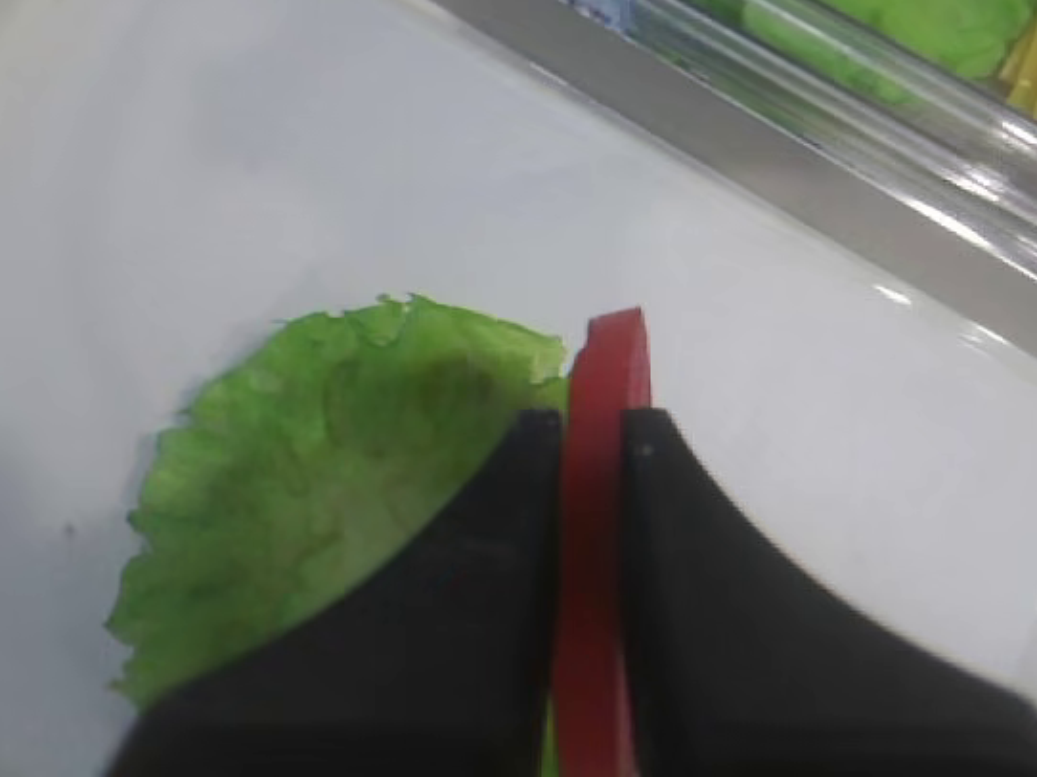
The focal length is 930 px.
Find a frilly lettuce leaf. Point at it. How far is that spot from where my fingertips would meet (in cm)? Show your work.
Where the fingertips would meet: at (591, 480), depth ~ 12.2 cm
Frilly lettuce leaf: at (341, 471), depth ~ 20.5 cm
Ahead = object depth - fingertip depth = 20.5 - 12.2 = 8.3 cm
Right of the fingertips ~ -5.5 cm
Down from the fingertips ~ 1.5 cm
Straight-line distance = sqrt(ahead**2 + right**2 + down**2) = sqrt(8.3**2 + (-5.5)**2 + 1.5**2) = 10.1 cm
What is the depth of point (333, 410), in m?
0.207
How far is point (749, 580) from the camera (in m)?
0.076
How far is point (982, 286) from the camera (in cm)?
24.1
